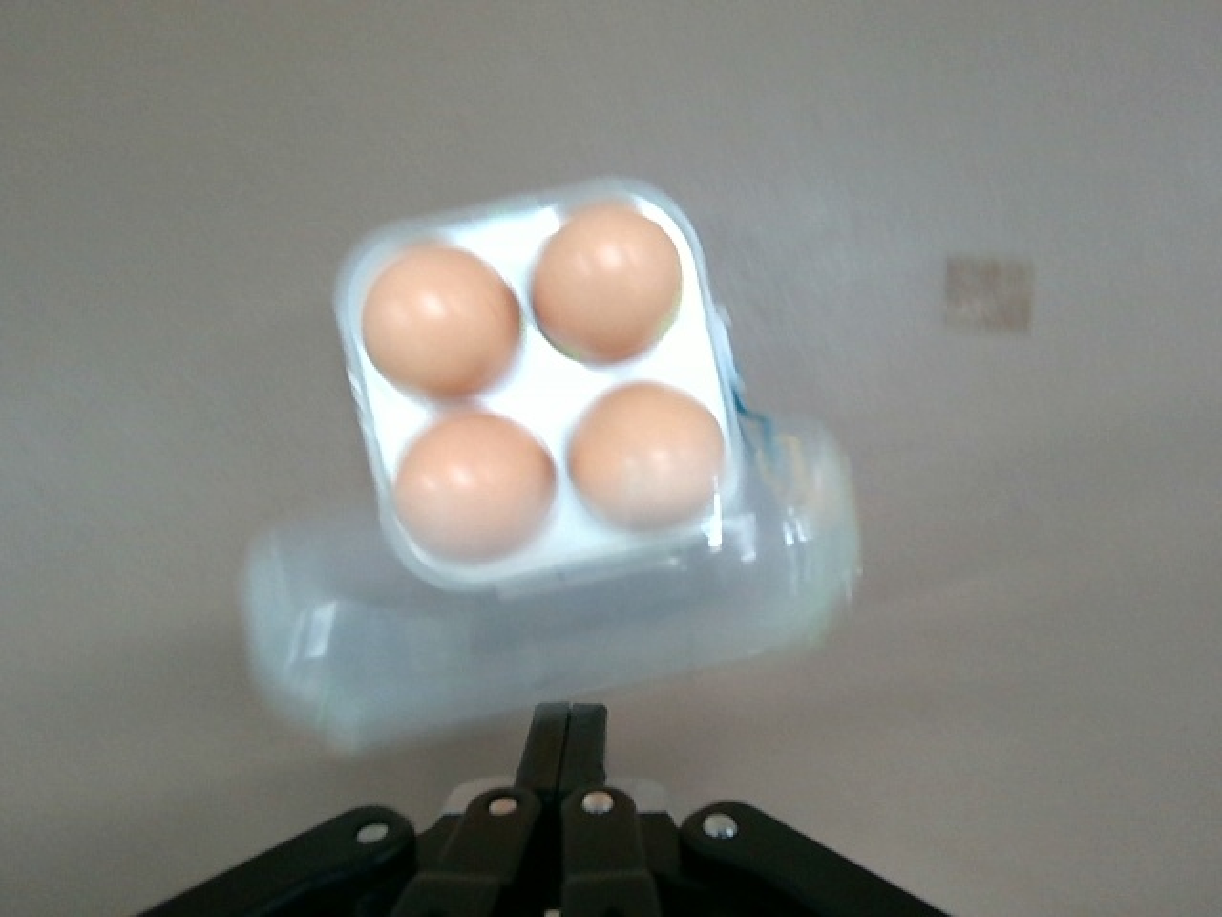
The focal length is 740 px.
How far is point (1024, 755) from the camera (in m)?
0.242
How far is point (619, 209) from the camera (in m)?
0.186
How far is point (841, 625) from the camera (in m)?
0.238
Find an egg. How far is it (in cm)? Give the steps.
Location: (443, 316)
Opposite edges: (371, 287), (513, 358)
Apparent size = sqrt((513 - 371)^2 + (358 - 287)^2) = 159 px
True size: about 4.3 cm
Depth = focal length * true size / apparent size = 740 * 4.3 / 159 = 20.0 cm
